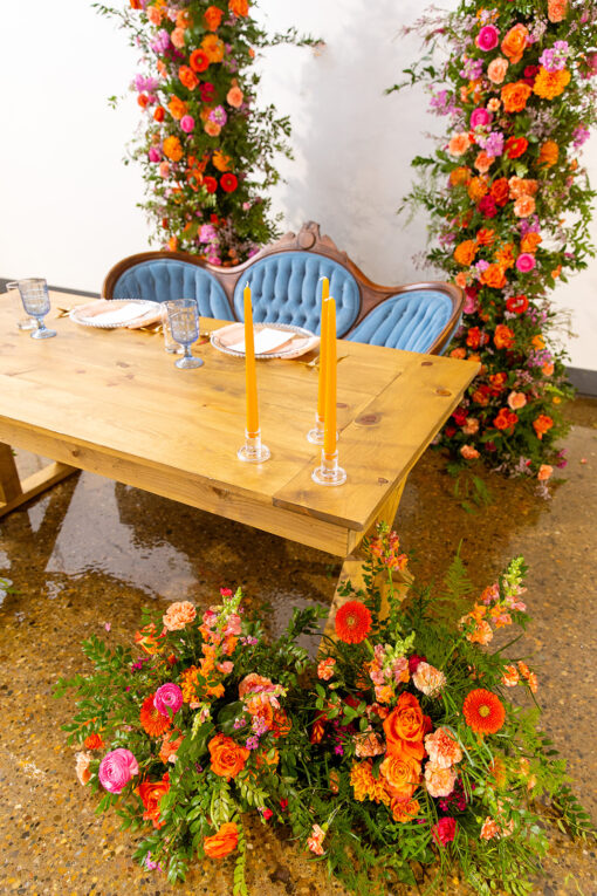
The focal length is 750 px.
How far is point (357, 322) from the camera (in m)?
2.576
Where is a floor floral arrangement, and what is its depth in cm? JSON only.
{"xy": [333, 734], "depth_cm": 158.3}
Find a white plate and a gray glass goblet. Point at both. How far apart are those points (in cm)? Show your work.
White plate: pixel (282, 351), depth ≈ 194.9 cm
Gray glass goblet: pixel (185, 332), depth ≈ 185.5 cm
Offset across the image ≈ 24.3 cm
Depth offset = 194.9 - 185.5 = 9.4 cm
Total distance = √(offset across the image² + depth offset²) = √(24.3² + 9.4²) = 26.1 cm
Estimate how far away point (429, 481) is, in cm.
279.4
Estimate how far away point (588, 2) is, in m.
2.183
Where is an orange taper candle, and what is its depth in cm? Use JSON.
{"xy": [330, 383], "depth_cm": 125.6}
